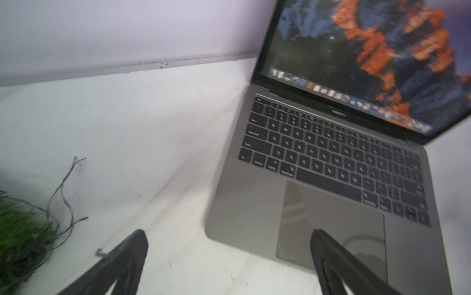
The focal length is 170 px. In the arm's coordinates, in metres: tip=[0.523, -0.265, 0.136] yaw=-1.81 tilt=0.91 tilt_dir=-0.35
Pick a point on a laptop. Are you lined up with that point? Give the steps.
Laptop: at (359, 88)
Spot straight below the gripper: (219, 233)
Offset right in the image: about 0.190 m
Offset up in the image: about 0.172 m
Image right, in the arm's axes = (cos(yaw), sin(yaw)) = (cos(-1.81), sin(-1.81)) = (-0.237, -0.972)
Image up, in the arm's axes = (-sin(yaw), cos(yaw)) = (0.972, -0.237)
Move = offset right * image right + offset up * image up = 0.190 * (-0.237, -0.972) + 0.172 * (0.972, -0.237) = (0.122, -0.225) m
Target = tip + move = (0.523, -0.265) + (0.122, -0.225) = (0.645, -0.490) m
Length of the move = sqrt(0.122^2 + (-0.225)^2) = 0.256 m
Lined up (within 0.02 m)? 0.256 >= 0.02, so no
